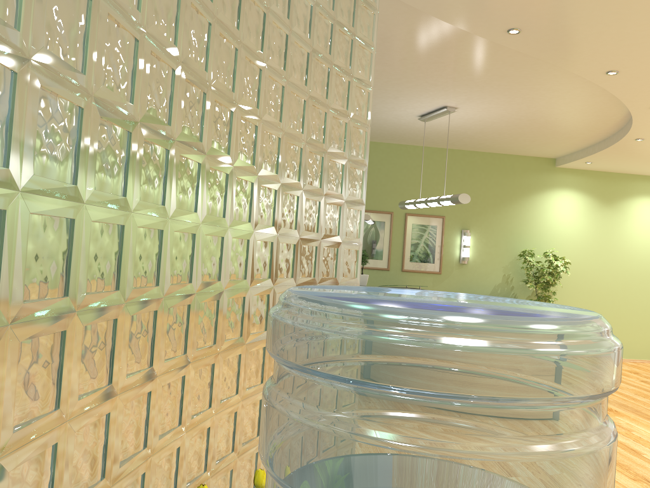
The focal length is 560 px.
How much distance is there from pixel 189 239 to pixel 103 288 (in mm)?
438

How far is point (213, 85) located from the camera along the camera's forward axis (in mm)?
1645

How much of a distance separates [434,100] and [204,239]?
227 inches

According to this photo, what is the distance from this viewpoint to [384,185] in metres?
9.59

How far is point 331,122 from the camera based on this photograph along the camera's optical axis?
256 cm

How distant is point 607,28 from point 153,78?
3.98m

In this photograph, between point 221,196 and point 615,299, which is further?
point 615,299

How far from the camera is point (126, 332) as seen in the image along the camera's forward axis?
1.24 m

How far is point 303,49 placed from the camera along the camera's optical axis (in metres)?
2.30

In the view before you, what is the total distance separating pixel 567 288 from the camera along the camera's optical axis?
9.93 meters

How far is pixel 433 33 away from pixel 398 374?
4.95 meters

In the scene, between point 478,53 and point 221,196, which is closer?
point 221,196

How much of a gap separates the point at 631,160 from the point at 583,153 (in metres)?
0.73

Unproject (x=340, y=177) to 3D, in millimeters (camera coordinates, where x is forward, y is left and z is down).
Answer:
(2670, -74, -315)

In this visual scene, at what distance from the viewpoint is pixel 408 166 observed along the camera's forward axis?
963 centimetres

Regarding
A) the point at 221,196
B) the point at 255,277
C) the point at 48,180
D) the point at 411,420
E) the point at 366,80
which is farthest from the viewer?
the point at 366,80

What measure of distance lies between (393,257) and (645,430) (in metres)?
4.74

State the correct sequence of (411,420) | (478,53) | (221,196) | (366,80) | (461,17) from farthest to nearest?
(478,53) → (461,17) → (366,80) → (221,196) → (411,420)

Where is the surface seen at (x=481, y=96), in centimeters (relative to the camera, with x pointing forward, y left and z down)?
(657, -183, -172)

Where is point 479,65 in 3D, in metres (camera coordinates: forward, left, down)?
(5.57, -1.53, -1.76)

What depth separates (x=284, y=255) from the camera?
226 cm

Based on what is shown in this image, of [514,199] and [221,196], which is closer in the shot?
[221,196]

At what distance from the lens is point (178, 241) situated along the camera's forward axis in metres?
1.50
